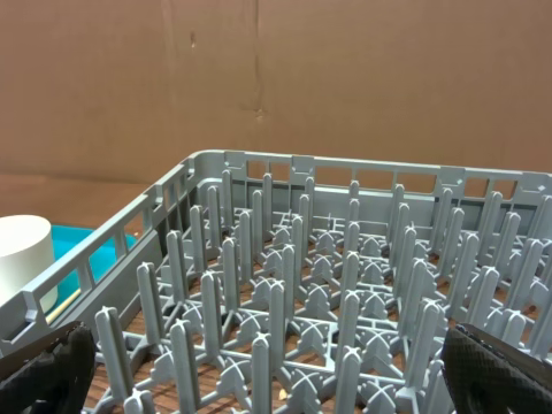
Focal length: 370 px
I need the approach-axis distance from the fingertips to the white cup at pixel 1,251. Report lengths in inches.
Still 8.0 inches.
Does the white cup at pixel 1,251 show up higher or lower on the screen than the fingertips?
The white cup at pixel 1,251 is higher in the photo.
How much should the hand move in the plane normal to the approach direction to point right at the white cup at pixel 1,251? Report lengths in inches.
Shift 9.2 inches left and 3.9 inches down.
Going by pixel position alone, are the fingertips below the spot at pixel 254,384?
No.
